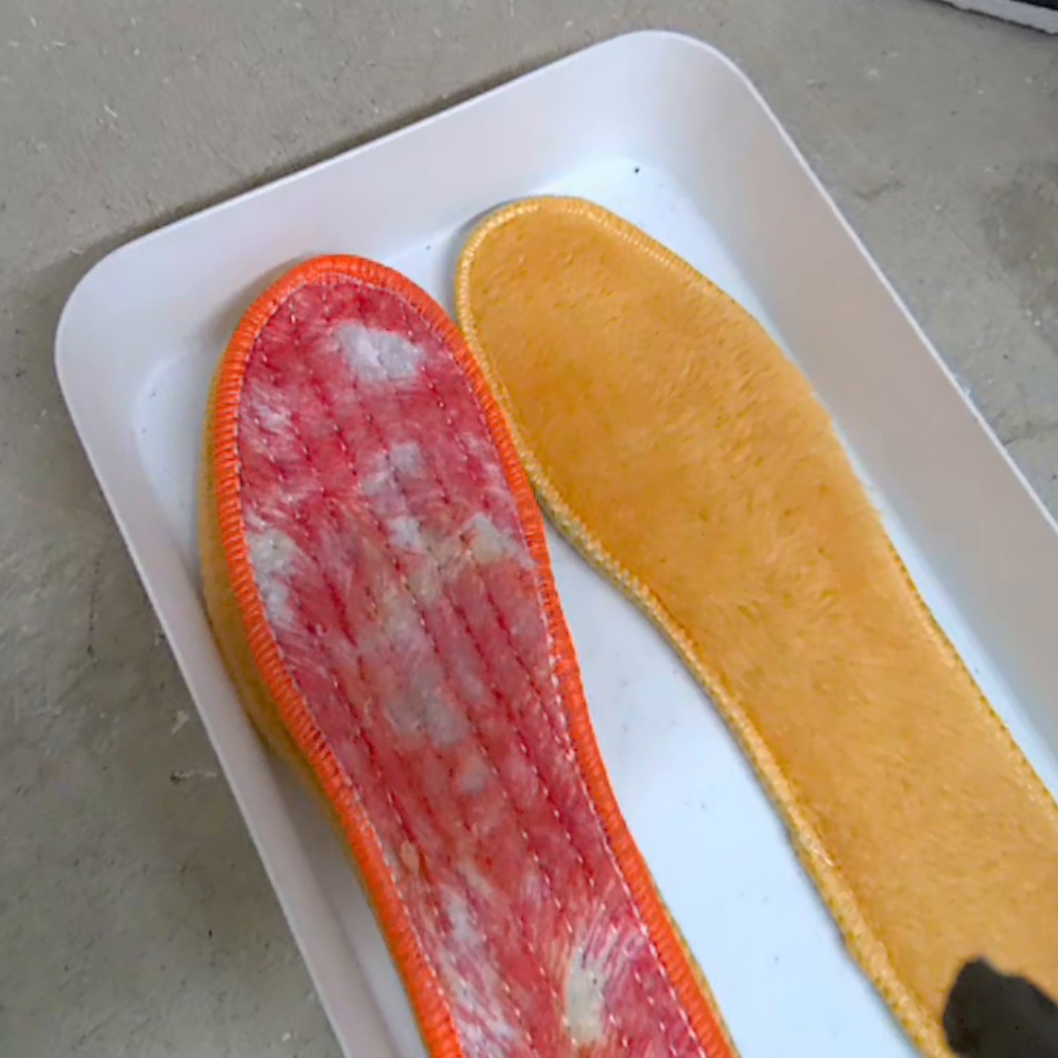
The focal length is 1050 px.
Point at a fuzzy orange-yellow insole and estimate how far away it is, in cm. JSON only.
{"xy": [681, 446], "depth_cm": 26.9}
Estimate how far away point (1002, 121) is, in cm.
33.2
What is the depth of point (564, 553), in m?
0.265
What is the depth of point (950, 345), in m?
0.302
